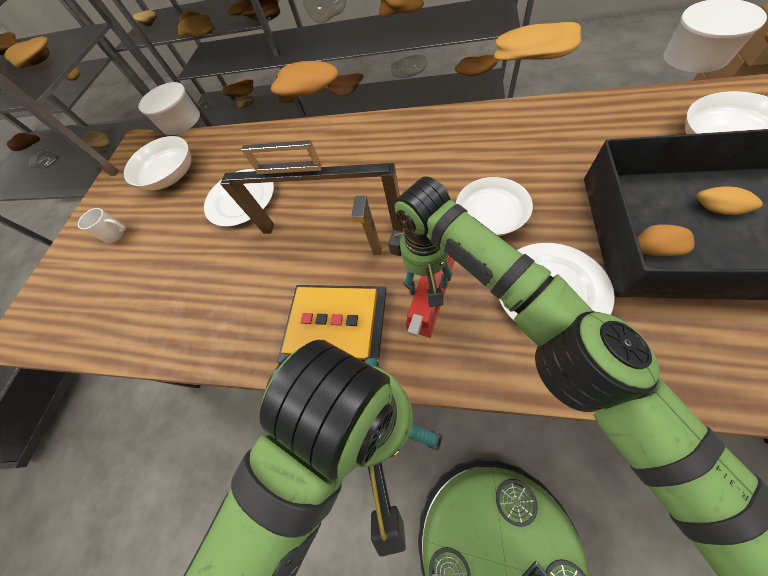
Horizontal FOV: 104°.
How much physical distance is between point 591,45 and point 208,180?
122.33 inches

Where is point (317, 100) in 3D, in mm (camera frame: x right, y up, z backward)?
(-471, 1328, -2117)

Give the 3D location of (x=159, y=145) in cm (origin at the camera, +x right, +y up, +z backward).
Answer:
(-90.6, 57.5, -120.7)

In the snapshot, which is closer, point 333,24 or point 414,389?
point 414,389

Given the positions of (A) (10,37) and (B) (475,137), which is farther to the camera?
(A) (10,37)

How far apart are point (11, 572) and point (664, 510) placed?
293.4 cm

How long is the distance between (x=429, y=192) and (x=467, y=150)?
71.2 centimetres

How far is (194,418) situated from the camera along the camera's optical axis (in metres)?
1.620

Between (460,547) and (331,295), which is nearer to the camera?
(331,295)

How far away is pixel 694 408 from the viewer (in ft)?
1.935

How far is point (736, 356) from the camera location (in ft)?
2.022

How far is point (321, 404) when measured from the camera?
15.6cm

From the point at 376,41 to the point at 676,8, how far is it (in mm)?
2755

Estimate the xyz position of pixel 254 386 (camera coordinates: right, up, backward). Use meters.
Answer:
(-0.328, -0.249, -0.757)

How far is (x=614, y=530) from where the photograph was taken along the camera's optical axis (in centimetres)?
115.6

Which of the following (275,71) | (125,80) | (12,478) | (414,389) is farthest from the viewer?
(125,80)

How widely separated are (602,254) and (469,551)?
104.7 cm

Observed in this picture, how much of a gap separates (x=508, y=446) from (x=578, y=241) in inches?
39.08

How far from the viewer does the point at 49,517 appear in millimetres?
1519

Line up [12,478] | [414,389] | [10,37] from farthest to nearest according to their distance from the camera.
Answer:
[12,478]
[10,37]
[414,389]

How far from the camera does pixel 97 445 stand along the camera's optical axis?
164.3cm

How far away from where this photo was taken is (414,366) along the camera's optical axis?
2.341ft

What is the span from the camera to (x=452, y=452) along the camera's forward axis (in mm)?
1356
